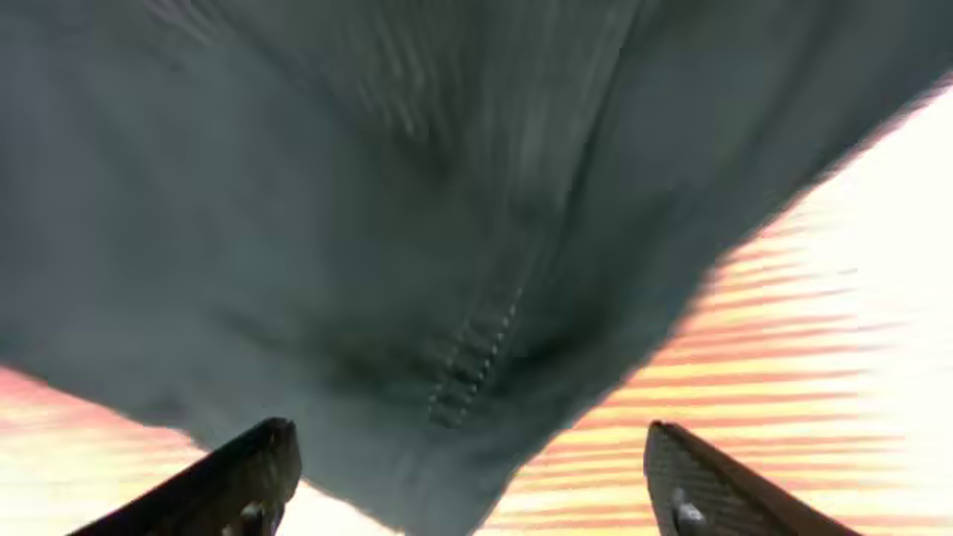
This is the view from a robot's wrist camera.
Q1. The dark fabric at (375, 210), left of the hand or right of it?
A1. left

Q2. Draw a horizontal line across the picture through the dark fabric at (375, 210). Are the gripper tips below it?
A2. yes

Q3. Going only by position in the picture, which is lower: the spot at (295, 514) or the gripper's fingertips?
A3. the spot at (295, 514)

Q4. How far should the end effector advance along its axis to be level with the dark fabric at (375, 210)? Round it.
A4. 5 centimeters

